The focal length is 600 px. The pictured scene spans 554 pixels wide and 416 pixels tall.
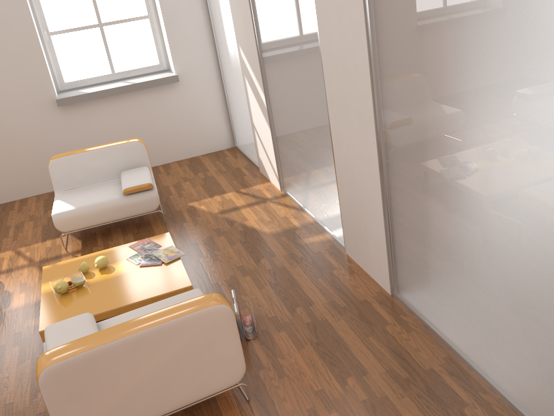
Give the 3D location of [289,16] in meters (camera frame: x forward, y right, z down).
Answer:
(4.38, 0.09, -1.38)

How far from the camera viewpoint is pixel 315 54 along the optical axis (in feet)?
13.5

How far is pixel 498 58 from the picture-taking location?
2275 mm

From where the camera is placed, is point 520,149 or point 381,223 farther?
point 381,223

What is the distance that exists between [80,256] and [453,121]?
364cm

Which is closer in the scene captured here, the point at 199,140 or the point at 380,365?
the point at 380,365

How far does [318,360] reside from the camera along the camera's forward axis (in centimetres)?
340

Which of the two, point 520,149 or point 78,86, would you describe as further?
point 78,86

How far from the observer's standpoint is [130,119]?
23.0 ft

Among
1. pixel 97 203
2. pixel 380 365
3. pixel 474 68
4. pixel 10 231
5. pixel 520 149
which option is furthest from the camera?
pixel 10 231

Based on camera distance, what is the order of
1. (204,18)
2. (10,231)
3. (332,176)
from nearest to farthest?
(332,176), (10,231), (204,18)

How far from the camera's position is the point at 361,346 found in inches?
136

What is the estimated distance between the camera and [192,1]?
22.3 feet

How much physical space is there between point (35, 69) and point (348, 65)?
13.9 feet

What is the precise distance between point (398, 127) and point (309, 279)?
1.46 m

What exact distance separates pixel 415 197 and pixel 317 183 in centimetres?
163

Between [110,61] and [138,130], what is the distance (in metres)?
0.85

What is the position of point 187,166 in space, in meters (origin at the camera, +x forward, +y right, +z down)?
(7.06, -1.04, -0.48)

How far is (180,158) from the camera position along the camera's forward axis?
733 cm

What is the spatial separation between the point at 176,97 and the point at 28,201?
79.2 inches

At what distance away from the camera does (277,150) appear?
5673 mm

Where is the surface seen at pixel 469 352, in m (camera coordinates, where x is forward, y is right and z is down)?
(3.10, 1.01, 0.75)

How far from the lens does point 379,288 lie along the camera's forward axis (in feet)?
13.1
